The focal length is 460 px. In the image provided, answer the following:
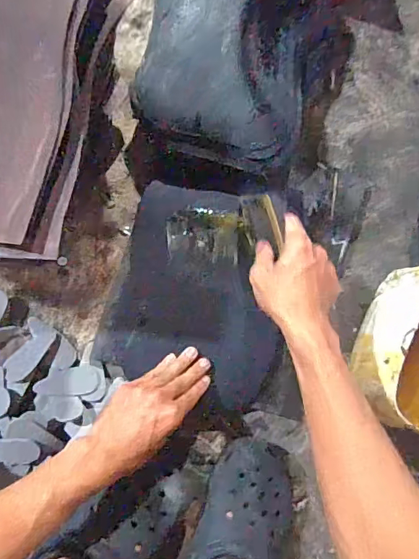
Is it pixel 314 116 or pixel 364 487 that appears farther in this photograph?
pixel 314 116

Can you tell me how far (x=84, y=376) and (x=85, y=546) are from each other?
0.596ft

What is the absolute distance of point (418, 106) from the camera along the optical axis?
65.9 cm

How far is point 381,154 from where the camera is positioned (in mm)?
639

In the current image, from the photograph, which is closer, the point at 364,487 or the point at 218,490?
the point at 364,487

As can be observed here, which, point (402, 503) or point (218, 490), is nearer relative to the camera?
point (402, 503)

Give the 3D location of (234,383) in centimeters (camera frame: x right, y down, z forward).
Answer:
(3.1, 13.0, 56.8)

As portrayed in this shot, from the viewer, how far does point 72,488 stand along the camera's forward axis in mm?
390

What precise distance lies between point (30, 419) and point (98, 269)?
194 millimetres

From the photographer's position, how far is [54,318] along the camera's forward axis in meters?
0.548

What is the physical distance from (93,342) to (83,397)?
0.217 feet

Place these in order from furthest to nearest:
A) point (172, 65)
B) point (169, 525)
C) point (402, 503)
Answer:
point (172, 65)
point (169, 525)
point (402, 503)

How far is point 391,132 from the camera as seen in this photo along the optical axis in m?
0.648

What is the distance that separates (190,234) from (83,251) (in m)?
0.135

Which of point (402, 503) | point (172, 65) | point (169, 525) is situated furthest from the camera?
point (172, 65)

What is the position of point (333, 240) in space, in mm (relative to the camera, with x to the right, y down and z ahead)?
(160, -49, 611)

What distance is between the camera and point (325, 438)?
38.8 centimetres

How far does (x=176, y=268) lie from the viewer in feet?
1.858

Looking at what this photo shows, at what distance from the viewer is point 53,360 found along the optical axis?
535 mm

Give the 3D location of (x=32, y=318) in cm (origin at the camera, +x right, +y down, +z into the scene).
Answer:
(-21.3, 4.8, 54.0)

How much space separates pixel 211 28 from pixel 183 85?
7.6 cm

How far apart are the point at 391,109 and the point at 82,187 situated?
1.410ft

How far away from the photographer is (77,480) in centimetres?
39.6
